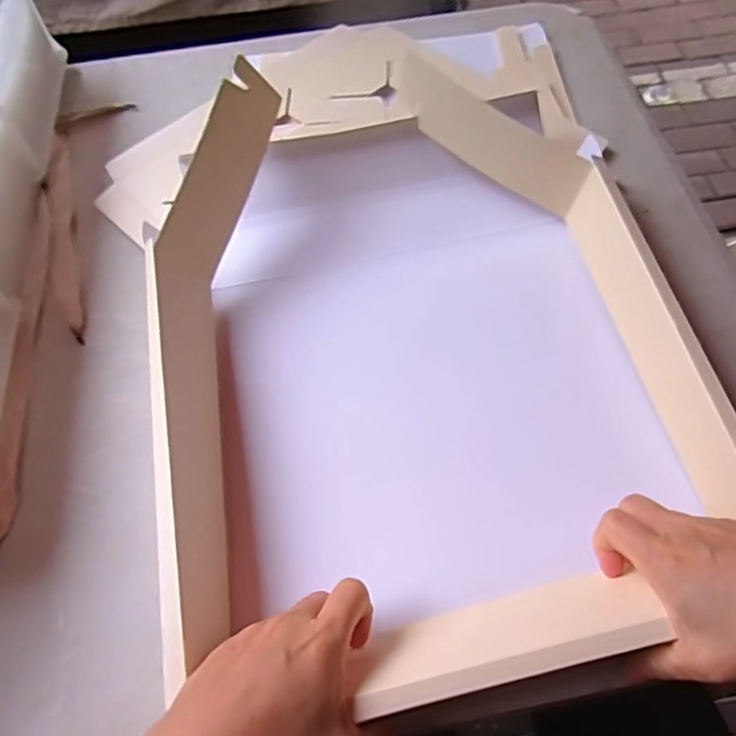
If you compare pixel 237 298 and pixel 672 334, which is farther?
pixel 237 298

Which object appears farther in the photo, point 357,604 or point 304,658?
point 357,604

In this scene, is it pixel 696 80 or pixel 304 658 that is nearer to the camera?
pixel 304 658

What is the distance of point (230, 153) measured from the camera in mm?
504

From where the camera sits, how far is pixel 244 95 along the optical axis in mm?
512

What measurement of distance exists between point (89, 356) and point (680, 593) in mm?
463

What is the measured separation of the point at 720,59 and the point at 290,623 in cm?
236.9

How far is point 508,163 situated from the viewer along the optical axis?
0.501 meters

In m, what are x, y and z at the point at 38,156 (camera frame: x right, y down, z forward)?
(-0.308, -0.196, 0.621)

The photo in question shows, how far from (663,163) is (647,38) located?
6.487ft

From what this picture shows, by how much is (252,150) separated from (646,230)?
0.347 metres

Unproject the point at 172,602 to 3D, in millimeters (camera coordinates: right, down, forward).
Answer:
(-103, 127, 316)

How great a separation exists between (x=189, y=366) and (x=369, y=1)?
206.0 centimetres

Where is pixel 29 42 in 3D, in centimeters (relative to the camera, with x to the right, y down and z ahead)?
(-32.9, -31.8, 65.9)

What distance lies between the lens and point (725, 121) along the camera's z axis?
5.635 feet

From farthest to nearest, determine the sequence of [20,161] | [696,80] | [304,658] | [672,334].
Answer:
[696,80] > [20,161] > [672,334] > [304,658]

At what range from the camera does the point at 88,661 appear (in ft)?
1.215

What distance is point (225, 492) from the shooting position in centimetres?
40.8

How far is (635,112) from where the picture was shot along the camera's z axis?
0.595 m

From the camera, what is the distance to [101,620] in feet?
1.266

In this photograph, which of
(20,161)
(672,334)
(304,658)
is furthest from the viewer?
(20,161)

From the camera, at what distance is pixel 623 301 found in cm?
42.4

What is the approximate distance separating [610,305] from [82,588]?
0.427 m
